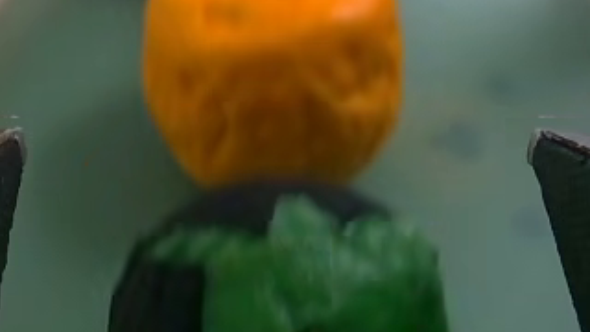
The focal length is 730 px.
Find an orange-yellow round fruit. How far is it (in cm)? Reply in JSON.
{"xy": [273, 41], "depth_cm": 15.3}
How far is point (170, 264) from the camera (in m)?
0.109
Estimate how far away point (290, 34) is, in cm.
15.4
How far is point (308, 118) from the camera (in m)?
0.158
